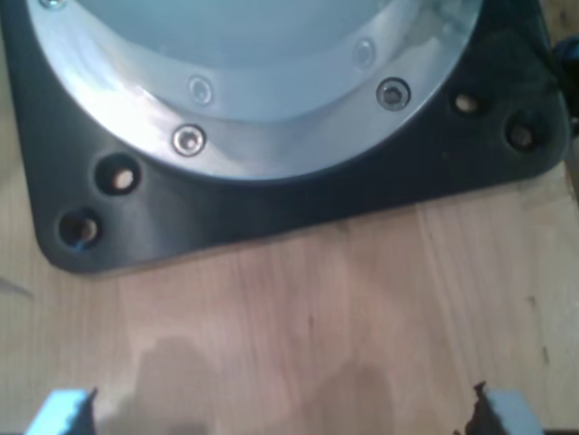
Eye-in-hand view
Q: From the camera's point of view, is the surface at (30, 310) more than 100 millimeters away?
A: yes
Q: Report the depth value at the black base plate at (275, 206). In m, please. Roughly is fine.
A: 0.16 meters
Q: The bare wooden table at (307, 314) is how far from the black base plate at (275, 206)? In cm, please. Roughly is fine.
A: 3 centimeters
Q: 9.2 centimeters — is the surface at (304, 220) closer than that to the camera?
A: no
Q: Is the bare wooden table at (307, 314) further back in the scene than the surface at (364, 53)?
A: yes
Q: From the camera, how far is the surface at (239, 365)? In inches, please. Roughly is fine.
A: 7 inches
